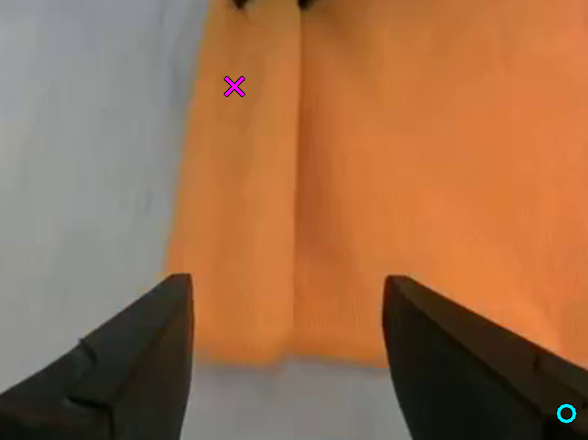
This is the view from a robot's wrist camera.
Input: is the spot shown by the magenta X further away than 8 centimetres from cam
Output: Yep.
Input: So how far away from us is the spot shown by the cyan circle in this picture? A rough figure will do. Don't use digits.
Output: Six centimetres.
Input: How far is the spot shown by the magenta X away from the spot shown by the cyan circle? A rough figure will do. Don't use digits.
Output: Sixteen centimetres.
